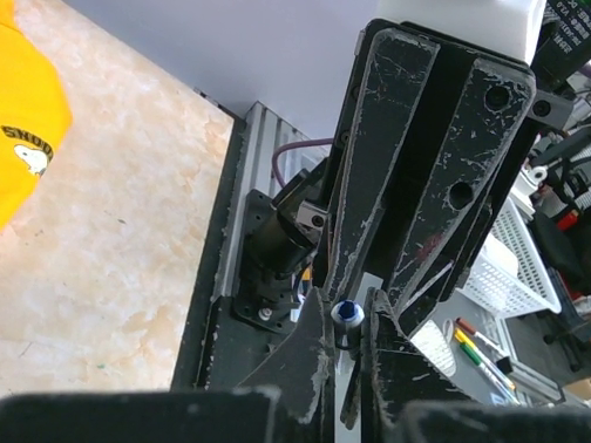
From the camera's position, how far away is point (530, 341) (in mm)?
3135

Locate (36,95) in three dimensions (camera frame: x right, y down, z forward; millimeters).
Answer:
(-219, -107, 460)

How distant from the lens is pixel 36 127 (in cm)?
44.7

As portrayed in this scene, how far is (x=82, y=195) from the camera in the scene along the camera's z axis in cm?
48.7

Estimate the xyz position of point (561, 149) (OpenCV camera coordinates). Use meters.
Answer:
(0.723, -0.197, 1.311)

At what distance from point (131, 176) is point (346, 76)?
1.241 ft

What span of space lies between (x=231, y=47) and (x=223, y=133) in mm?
138

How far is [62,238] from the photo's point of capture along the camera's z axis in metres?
0.446

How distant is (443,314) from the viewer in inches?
31.07

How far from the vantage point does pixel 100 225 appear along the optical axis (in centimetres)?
47.8

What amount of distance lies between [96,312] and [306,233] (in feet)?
0.694

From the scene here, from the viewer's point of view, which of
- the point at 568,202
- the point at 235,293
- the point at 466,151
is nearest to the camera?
the point at 466,151

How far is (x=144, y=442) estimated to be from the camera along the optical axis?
1.47 inches

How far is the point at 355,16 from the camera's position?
0.712 m

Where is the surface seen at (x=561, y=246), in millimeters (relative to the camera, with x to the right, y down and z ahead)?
(1892, 179, 3415)

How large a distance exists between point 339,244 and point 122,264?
0.348m

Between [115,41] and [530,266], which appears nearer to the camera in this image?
[115,41]

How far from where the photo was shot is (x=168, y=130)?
63.0cm

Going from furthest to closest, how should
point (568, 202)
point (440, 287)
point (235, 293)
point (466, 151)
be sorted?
1. point (568, 202)
2. point (235, 293)
3. point (440, 287)
4. point (466, 151)

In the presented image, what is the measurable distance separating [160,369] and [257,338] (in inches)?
4.40

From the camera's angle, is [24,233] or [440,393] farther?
[24,233]

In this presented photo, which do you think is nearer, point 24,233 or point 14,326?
point 14,326
